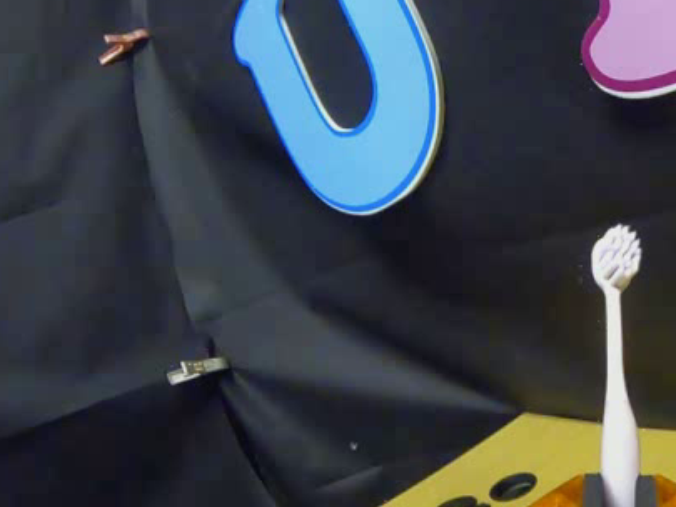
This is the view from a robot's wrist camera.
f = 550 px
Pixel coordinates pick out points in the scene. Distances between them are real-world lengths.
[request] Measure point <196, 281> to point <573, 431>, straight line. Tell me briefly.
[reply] Approximately 739 millimeters.
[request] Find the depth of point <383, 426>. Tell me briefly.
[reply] I'd say 717 millimeters.
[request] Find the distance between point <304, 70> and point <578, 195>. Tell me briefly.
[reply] It's about 306 millimeters.
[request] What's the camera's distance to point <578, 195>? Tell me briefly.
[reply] Maybe 296 millimeters.
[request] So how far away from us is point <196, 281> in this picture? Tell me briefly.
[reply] That's 1000 millimeters.
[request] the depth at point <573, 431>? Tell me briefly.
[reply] Estimated at 475 millimeters.
